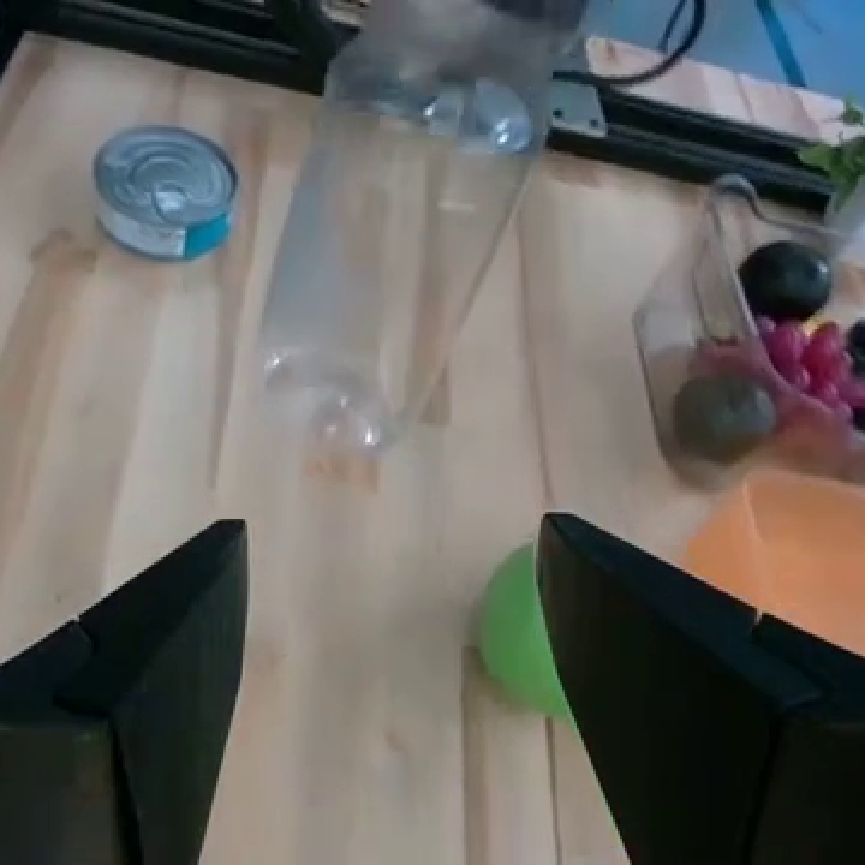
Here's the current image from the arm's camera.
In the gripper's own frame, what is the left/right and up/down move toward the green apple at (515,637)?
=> The gripper should go 6.7 centimetres to the right and 15.0 centimetres down.
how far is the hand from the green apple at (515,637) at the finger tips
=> 25.2 centimetres in a straight line.
